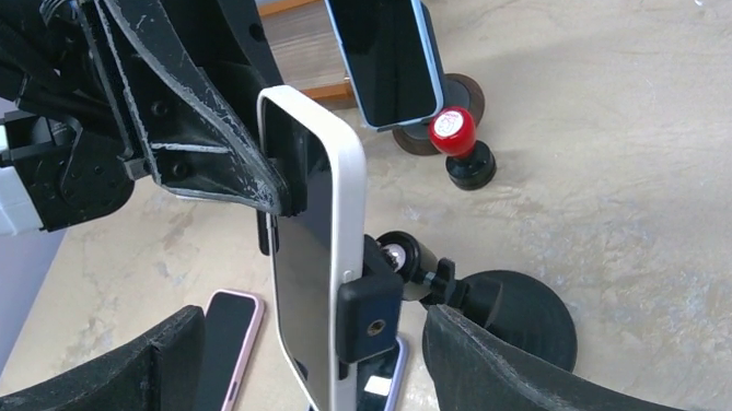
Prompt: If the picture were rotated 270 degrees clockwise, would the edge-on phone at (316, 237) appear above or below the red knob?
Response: below

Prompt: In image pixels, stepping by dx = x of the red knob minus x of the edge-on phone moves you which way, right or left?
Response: right

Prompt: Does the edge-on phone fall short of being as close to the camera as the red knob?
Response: no

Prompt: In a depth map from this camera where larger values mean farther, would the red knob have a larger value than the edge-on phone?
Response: yes

